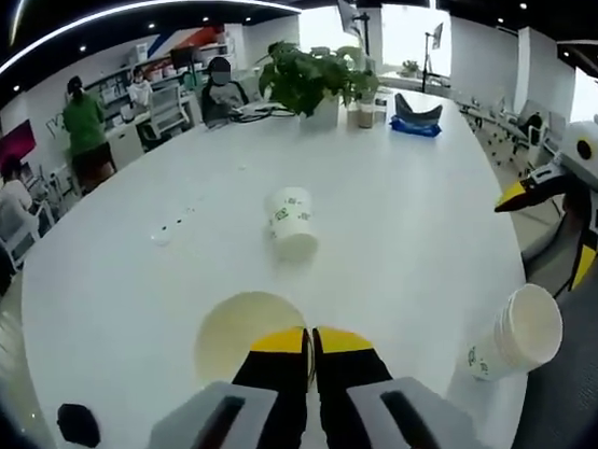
[request] Along the viewing direction, how far away is point (320,78)? (Unit: mm)
[reply] 556
[request] From where this photo was taken, how far away is point (373,172)? (Unit: mm)
[reply] 458
[request] Point (447,337) vs point (392,143), which is nearer the lens?
[reply] point (447,337)
[request] how far is it point (373,172) to point (486,163)
(Unit: mm)
[reply] 400
[request] Which is more close to camera, point (383,260) or point (289,70)?
[reply] point (383,260)
[request] how far away is point (486,163) from the camera in this shot
(Unit: mm)
[reply] 484
[request] How far is point (392,143) located from point (320,78)? (Unit: mm)
[reply] 282
[request] How far apart, point to point, are point (447,337) and point (289,70)? (Unit: mm)
[reply] 701
